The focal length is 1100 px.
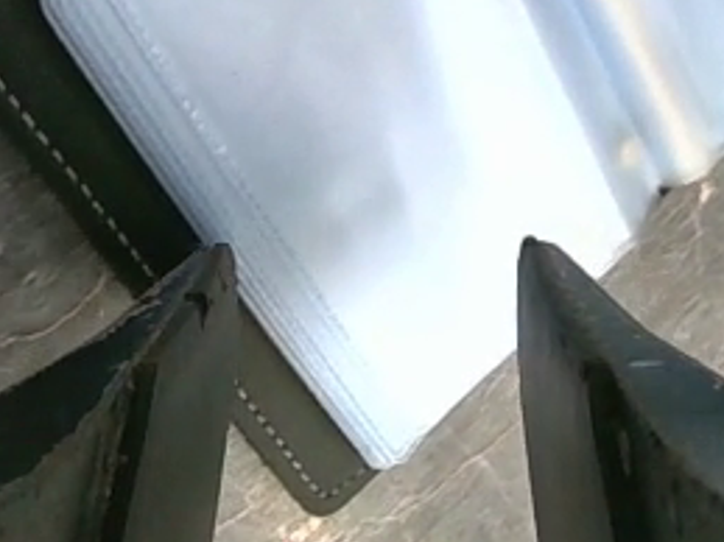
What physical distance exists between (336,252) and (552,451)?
0.049 m

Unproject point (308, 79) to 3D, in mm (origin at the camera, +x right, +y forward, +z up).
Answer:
(-7, 149, 26)

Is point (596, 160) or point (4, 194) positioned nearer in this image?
point (4, 194)

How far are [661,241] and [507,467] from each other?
0.052 metres

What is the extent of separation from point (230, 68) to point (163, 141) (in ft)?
0.042

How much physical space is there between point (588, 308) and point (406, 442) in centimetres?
6.7

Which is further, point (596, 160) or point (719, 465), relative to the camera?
point (596, 160)

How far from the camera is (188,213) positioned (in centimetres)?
14.9

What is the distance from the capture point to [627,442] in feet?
0.294

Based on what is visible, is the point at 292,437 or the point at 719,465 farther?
the point at 292,437

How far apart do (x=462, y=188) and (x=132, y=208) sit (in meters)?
0.052

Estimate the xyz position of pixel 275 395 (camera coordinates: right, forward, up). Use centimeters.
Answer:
(-1.3, 16.9, -1.8)

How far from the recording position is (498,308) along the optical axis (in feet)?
0.598

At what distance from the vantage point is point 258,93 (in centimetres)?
14.6

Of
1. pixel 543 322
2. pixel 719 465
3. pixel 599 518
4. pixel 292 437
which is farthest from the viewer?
pixel 292 437

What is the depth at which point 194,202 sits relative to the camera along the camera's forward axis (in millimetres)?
147

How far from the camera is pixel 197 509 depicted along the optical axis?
4.95 inches

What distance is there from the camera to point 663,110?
186 millimetres

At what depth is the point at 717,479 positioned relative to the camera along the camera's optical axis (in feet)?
0.242

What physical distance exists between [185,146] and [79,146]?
0.044ft

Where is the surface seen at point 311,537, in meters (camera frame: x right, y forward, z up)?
(-0.008, 0.188, -0.043)

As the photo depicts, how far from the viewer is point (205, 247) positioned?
15.0cm

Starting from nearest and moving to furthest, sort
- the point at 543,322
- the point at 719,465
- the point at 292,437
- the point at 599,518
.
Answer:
the point at 719,465 → the point at 599,518 → the point at 543,322 → the point at 292,437
